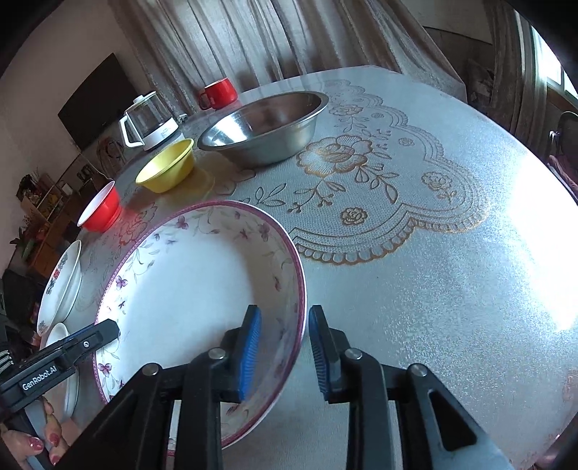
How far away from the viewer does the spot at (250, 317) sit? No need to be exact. 10 centimetres
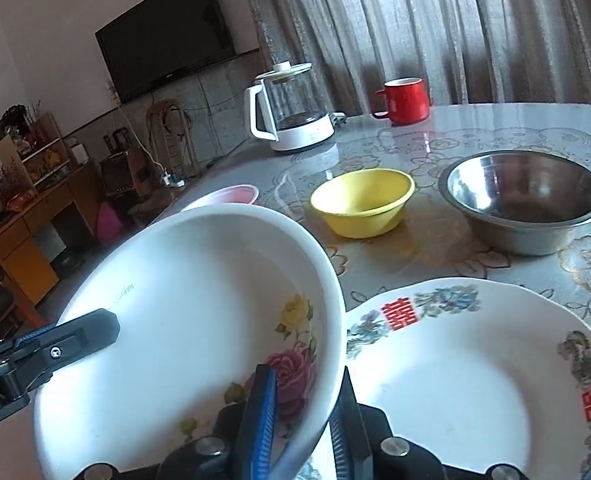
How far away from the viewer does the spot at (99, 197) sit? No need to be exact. 279 centimetres
